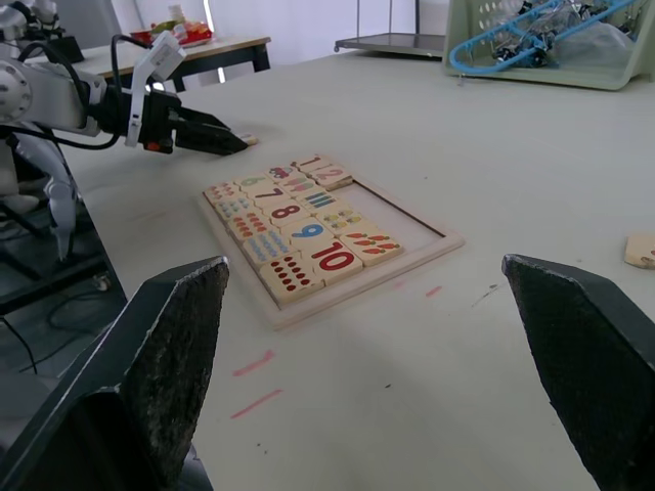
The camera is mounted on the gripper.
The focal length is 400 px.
Q: How far does the camera sit from the spot at (190, 256)?
(a) 10.9 in
(b) 5.8 in
(c) 38.0 in
(d) 20.3 in
A: a
Q: How far does the camera sit from the spot at (155, 63)?
(a) 8.4 in
(b) 15.6 in
(c) 29.1 in
(d) 54.1 in
A: b
Q: How far does the camera sit from the spot at (245, 292)?
(a) 9.3 in
(b) 5.0 in
(c) 31.8 in
(d) 17.2 in
A: a
Q: How far does the camera sit from the spot at (84, 123)?
(a) 15.5 in
(b) 9.4 in
A: a
Q: How far does the camera sit from the spot at (607, 206)?
(a) 6.7 in
(b) 15.6 in
(c) 10.2 in
(d) 4.4 in
A: c
Q: How far does the camera sit from the spot at (585, 401)?
(a) 6.0 in
(b) 2.8 in
A: b
